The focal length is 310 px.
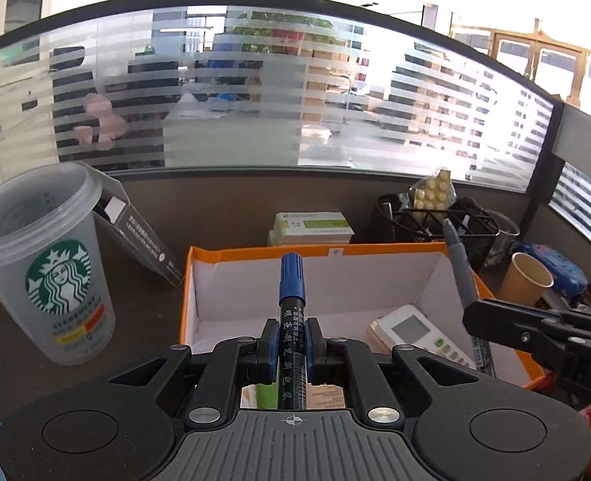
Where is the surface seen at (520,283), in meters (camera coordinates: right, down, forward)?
(0.306, 0.056, 0.331)

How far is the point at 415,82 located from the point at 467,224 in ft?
0.757

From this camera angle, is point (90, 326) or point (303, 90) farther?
point (303, 90)

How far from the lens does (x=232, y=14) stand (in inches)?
10.31

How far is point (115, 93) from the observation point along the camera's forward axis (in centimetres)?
28.0

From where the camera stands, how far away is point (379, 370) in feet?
0.259

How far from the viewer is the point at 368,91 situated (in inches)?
13.70

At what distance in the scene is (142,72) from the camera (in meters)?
0.276

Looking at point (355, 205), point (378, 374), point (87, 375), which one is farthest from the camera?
point (355, 205)

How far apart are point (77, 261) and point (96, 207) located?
62 mm

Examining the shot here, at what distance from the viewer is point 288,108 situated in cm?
34.4

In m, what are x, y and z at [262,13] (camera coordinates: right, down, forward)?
(-0.036, -0.251, 0.268)

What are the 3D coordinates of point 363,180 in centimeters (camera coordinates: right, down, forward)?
(9.4, -8.3, 41.2)

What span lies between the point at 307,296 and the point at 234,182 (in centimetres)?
16.7

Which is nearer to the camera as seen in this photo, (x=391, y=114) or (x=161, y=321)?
(x=161, y=321)

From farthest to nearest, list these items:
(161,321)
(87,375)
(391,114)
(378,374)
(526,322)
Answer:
(391,114)
(161,321)
(87,375)
(526,322)
(378,374)

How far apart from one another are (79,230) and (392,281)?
33.0 cm

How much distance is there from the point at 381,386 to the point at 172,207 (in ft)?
1.183

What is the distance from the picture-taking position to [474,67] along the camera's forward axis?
343 mm

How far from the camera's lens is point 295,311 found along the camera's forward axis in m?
0.140

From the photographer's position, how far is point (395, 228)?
0.372m

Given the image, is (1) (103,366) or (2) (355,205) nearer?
(1) (103,366)

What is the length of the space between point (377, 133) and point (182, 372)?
15.06 inches
